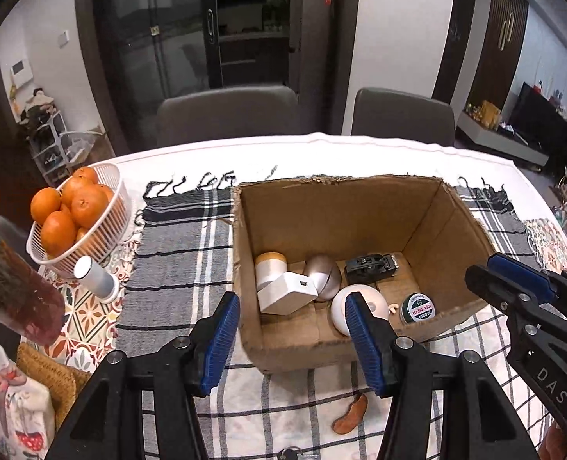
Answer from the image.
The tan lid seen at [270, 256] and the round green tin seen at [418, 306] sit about 19.4 cm from each other.
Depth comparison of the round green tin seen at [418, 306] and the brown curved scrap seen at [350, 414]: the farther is the round green tin.
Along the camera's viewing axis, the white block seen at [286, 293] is 23.0 cm out.
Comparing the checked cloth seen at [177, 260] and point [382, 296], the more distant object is the checked cloth seen at [177, 260].
